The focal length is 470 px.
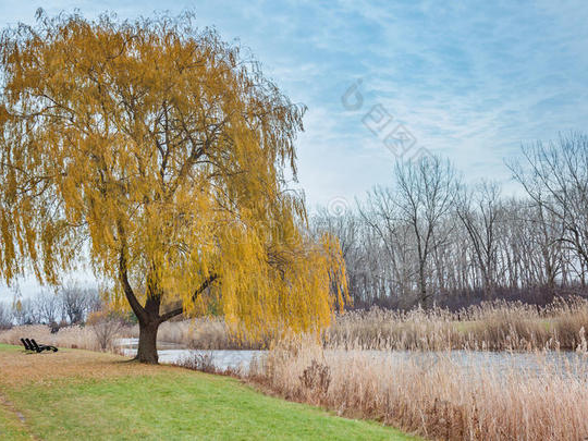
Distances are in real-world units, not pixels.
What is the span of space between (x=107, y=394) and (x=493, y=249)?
3637cm

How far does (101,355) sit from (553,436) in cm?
1204

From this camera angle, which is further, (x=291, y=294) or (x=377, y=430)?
(x=291, y=294)

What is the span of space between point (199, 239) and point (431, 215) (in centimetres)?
2430

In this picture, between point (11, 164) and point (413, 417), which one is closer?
point (413, 417)

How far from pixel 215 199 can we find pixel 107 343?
10889mm

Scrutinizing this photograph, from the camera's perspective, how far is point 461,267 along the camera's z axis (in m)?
43.1

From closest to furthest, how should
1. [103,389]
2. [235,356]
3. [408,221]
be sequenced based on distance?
[103,389] → [235,356] → [408,221]

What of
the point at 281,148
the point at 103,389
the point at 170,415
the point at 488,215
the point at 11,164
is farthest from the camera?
the point at 488,215

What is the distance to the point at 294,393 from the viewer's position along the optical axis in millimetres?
8970

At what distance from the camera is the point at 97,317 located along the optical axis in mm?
36342

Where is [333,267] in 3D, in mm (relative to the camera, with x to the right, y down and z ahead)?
(872, 1030, 10299)

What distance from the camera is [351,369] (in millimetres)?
8991

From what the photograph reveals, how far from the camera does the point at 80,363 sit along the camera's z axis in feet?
36.8

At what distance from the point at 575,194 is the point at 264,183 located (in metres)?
23.3

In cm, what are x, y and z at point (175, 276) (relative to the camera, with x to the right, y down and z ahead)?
(-222, 104, 874)

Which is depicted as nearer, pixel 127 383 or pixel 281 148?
pixel 127 383

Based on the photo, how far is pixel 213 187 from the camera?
10600mm

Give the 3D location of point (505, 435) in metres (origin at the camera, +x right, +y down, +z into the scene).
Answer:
(2.83, 2.86, 6.30)

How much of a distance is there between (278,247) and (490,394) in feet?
17.0

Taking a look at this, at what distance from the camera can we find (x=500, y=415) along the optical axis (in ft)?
21.9

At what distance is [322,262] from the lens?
1025cm

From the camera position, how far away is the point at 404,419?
750 centimetres
